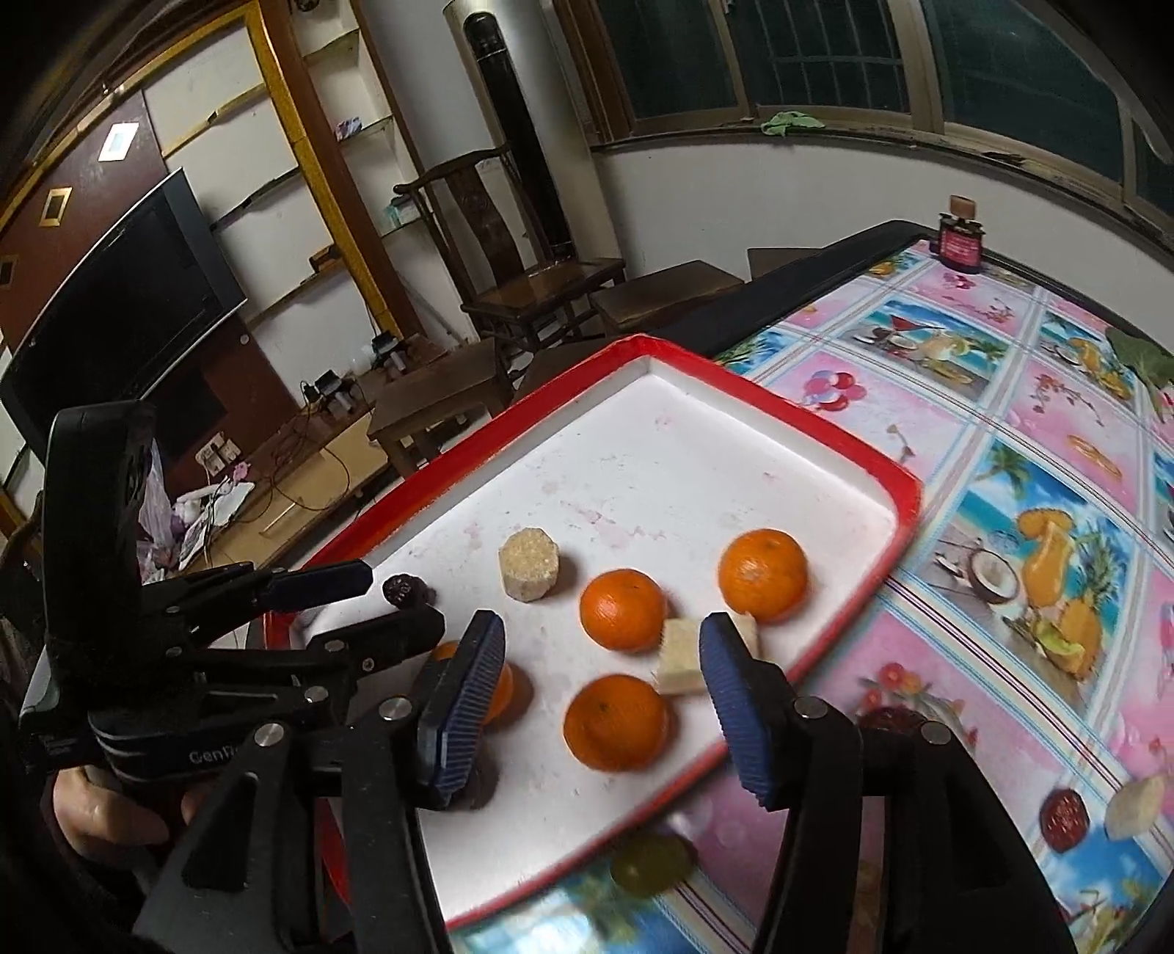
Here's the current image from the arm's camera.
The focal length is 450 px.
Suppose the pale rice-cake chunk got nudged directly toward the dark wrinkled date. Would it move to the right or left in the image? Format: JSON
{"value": "left"}
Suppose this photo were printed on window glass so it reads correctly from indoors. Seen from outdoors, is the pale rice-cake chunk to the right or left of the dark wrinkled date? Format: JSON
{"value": "left"}
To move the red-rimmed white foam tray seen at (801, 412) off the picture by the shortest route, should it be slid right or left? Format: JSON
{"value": "right"}
